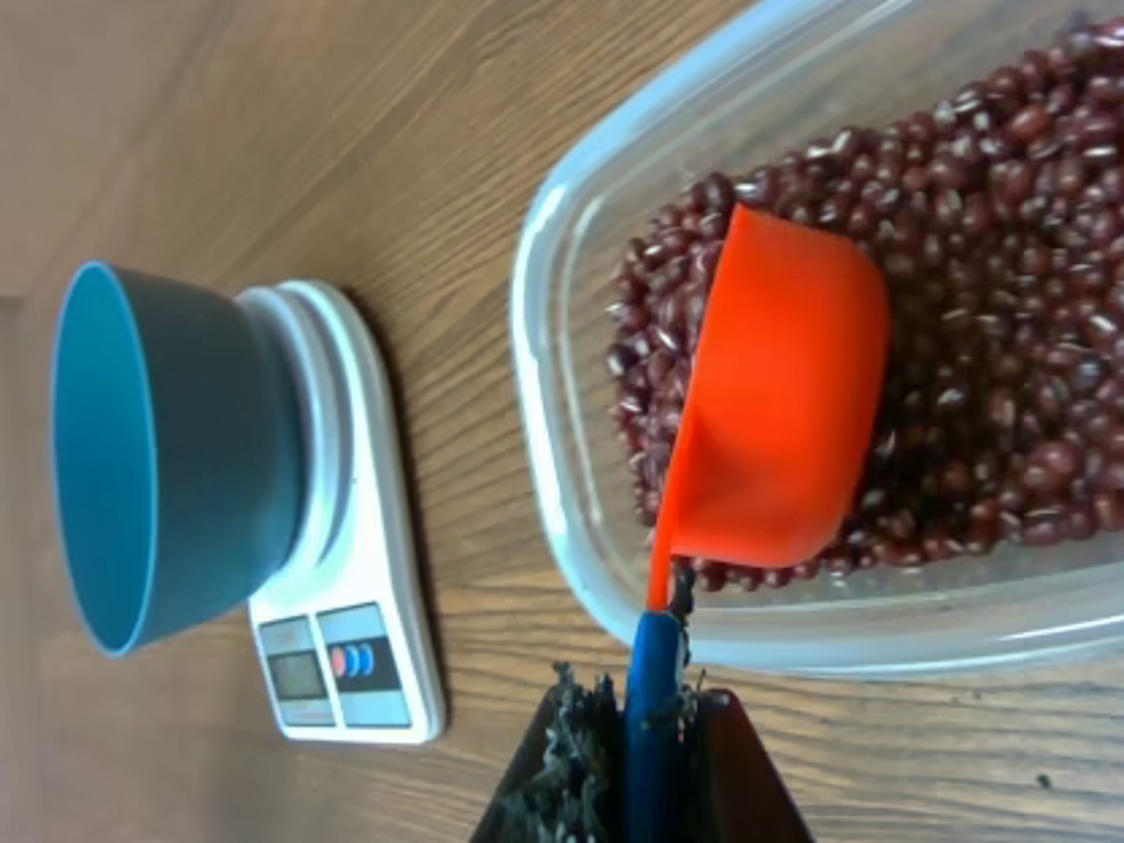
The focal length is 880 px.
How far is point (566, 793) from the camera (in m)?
0.068
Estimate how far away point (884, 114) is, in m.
0.178
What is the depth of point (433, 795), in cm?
38.4
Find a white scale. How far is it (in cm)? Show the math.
Location: (339, 614)
Edge pixels: (283, 285), (360, 741)
Size in the image = sqrt((360 - 283)**2 + (741 - 285)**2) = 462 px
True size ~ 21.0 cm
Depth = focal length * true size / size in the image = 880 * 21.0 / 462 = 40.0 cm
